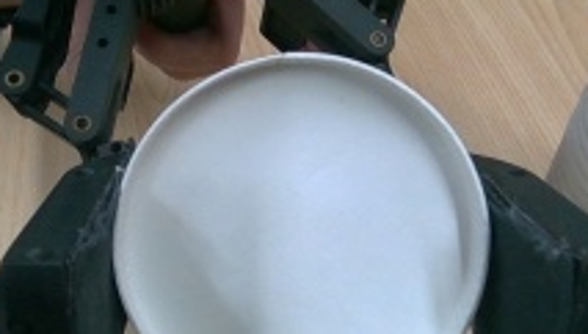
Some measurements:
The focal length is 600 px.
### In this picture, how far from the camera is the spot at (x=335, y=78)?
Maybe 0.090 m.

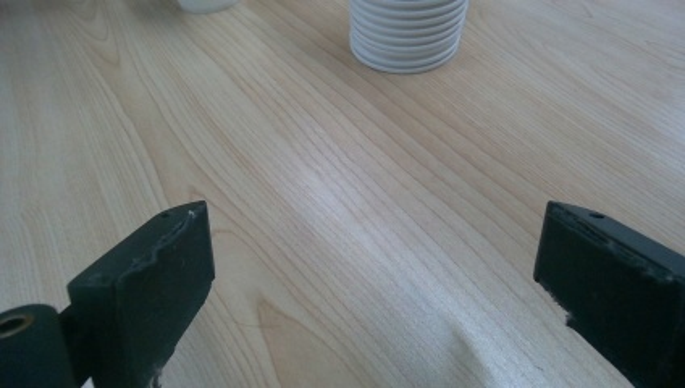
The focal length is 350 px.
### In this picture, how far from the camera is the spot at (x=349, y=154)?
Maybe 0.186 m.

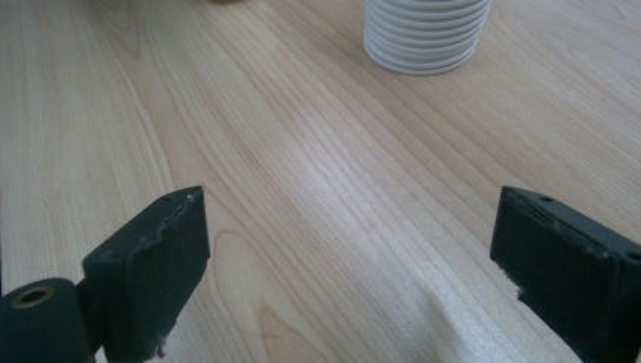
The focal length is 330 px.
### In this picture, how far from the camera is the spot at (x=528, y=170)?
Maybe 0.159 m.

